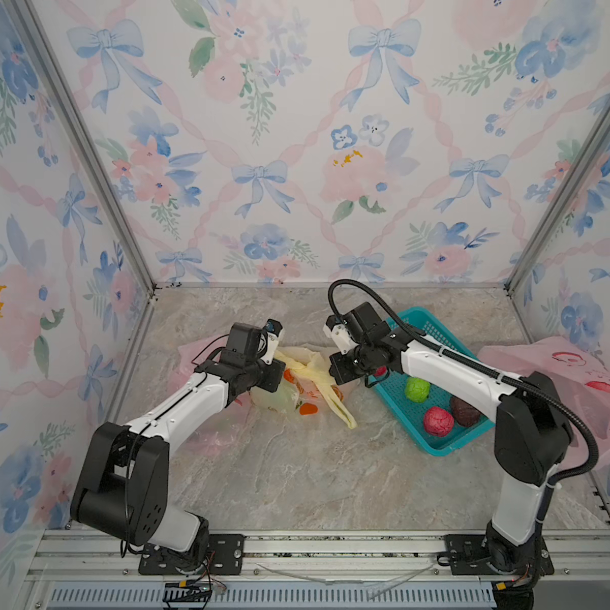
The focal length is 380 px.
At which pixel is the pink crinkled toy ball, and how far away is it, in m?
(438, 421), 0.876 m
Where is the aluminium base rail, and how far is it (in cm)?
(396, 563), 75.5 cm
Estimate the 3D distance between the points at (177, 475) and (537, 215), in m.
1.165
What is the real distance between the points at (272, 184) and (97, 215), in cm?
46.1
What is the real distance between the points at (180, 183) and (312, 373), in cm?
60.8
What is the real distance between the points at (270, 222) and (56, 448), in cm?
76.3
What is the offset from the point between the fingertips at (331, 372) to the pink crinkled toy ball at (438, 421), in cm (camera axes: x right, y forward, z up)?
24.6, -2.5, -10.8
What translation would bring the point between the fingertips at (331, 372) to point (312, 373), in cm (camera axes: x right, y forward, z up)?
-4.5, -1.2, 0.0
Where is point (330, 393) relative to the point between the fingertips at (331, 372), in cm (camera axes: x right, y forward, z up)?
-0.3, -0.9, -4.7
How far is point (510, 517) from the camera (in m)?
0.621
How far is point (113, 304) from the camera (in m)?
1.070
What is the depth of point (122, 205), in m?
1.045
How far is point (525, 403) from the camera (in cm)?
48.9
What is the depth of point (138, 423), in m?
0.487
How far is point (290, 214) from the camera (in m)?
1.080
